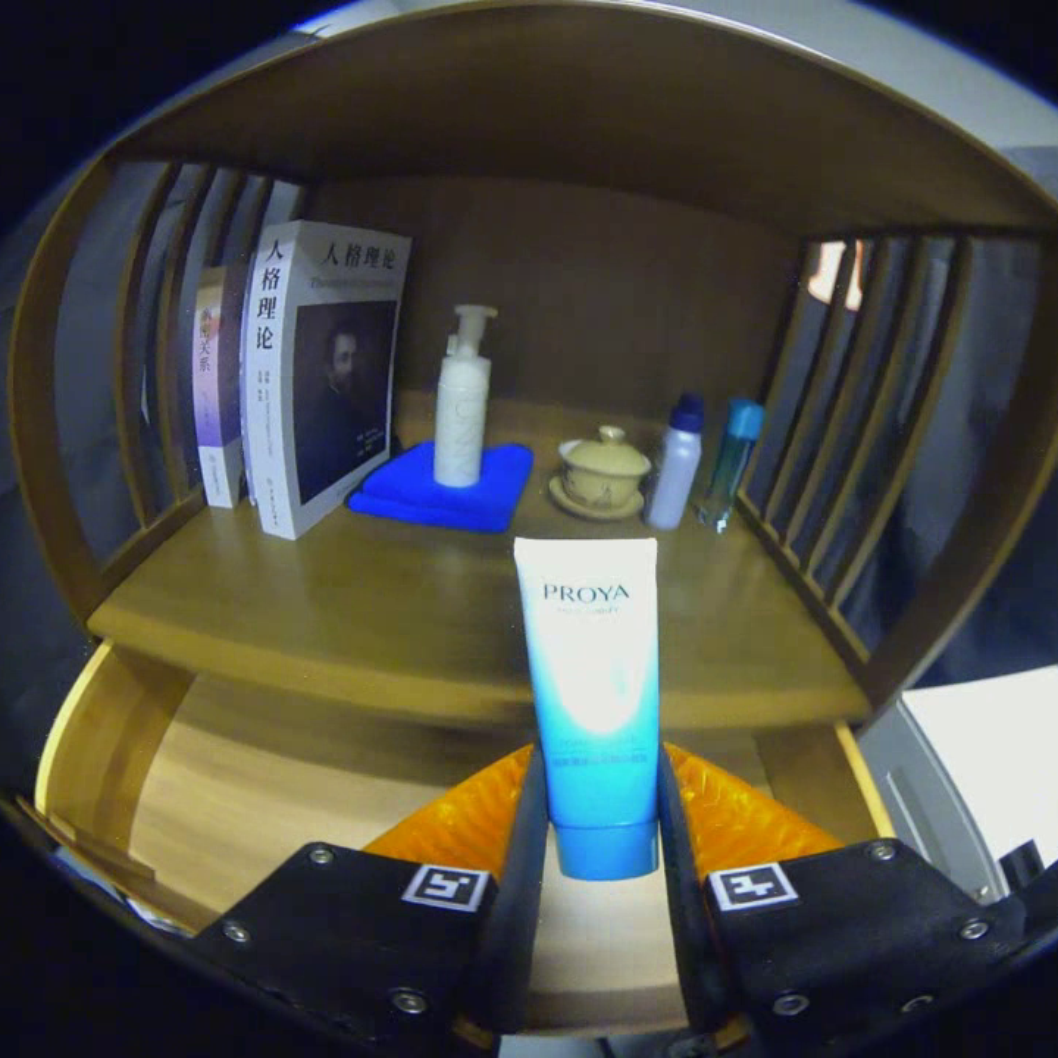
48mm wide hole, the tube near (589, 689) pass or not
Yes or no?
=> yes
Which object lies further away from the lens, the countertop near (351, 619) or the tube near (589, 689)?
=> the countertop
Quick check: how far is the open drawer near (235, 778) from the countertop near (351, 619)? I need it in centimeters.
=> around 18.0cm
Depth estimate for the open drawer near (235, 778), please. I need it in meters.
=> around 0.228m
